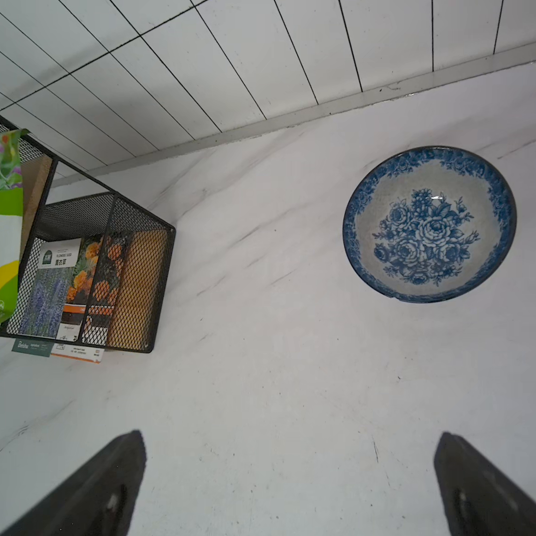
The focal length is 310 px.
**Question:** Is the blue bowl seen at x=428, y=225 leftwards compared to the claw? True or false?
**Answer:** False

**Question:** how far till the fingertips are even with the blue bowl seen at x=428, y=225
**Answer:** 8.1 in

